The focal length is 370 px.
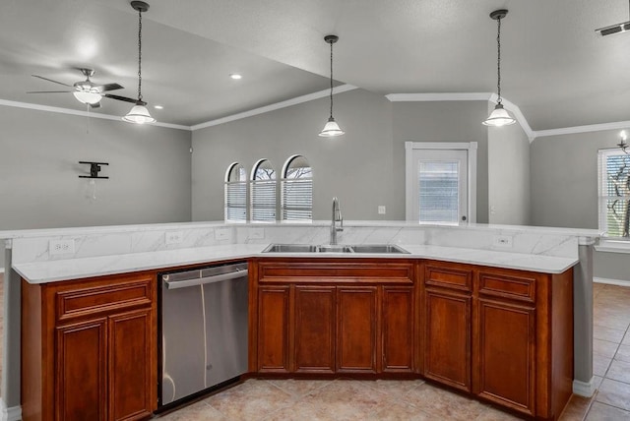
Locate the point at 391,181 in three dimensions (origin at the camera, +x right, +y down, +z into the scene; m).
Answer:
(1.03, -0.39, 4.93)

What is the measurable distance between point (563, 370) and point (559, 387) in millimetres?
126

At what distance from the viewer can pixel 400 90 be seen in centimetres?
470

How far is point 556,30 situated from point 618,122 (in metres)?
3.80

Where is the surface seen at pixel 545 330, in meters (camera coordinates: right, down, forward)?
(1.30, 0.67, 2.06)

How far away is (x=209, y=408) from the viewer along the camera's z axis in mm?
2303

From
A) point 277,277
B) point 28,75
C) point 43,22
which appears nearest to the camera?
point 277,277

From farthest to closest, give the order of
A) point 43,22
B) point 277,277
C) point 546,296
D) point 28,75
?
point 28,75
point 43,22
point 277,277
point 546,296

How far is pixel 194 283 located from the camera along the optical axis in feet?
7.50

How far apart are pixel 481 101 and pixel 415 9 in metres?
2.55

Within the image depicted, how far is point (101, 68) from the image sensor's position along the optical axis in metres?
4.55

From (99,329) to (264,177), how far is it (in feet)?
16.6

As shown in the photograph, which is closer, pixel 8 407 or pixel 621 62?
pixel 8 407

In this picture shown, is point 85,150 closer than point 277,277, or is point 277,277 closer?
point 277,277

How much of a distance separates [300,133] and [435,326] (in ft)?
13.4

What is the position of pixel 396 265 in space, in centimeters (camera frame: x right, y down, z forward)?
(58, 39, 260)

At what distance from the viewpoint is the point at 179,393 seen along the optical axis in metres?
2.27

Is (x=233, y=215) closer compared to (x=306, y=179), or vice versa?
(x=306, y=179)

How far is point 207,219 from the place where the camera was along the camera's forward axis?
7.96m

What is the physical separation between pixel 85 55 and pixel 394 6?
353 centimetres

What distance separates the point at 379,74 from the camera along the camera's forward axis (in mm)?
4074

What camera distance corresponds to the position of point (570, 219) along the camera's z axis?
20.2ft

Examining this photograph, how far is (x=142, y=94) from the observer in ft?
18.6
